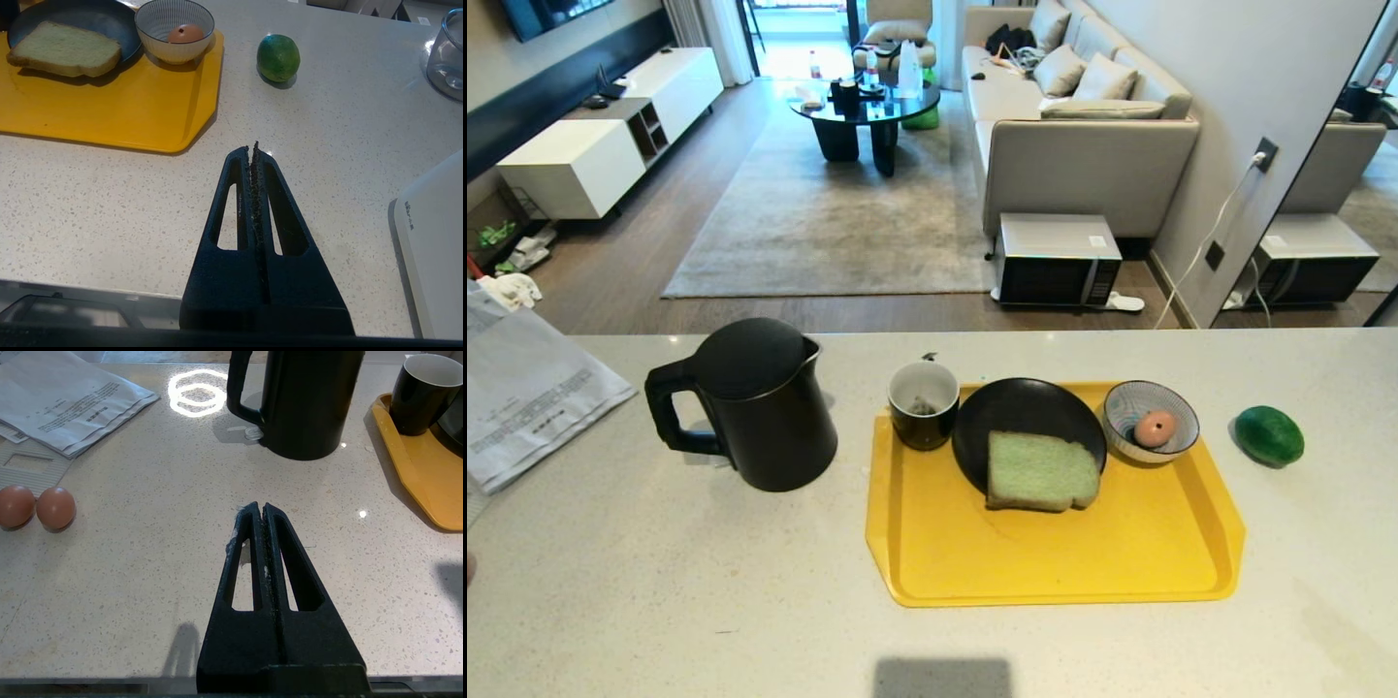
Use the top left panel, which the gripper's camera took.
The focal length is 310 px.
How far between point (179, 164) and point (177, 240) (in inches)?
3.97

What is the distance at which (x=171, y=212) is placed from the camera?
36.2 centimetres

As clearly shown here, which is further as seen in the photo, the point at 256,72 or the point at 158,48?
the point at 256,72

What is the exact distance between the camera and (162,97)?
0.45 metres

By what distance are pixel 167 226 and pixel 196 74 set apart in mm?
253

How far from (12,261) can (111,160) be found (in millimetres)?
151

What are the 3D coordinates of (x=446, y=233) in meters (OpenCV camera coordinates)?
(0.201, 0.057, 0.298)

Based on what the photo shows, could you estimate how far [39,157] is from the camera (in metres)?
0.37

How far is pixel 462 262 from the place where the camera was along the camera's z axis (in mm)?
277

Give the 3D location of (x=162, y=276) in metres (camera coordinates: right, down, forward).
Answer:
(-0.072, 0.108, 0.322)

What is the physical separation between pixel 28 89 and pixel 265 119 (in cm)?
33.8

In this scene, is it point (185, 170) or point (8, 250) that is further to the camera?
point (185, 170)

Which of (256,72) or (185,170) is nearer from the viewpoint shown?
(185,170)

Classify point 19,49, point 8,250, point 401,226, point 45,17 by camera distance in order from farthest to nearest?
point 45,17
point 19,49
point 401,226
point 8,250

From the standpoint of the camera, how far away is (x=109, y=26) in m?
0.51

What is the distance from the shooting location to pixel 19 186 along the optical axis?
1.149 feet

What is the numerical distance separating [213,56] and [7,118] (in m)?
0.30

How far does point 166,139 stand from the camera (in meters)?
0.41

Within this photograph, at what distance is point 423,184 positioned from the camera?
338 millimetres

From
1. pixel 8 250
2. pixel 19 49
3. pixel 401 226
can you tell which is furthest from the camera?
pixel 19 49

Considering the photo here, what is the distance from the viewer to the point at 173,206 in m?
0.37

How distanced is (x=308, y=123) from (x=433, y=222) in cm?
21.4

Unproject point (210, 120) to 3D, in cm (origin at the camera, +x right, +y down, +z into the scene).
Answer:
(-3.0, -7.6, 44.6)
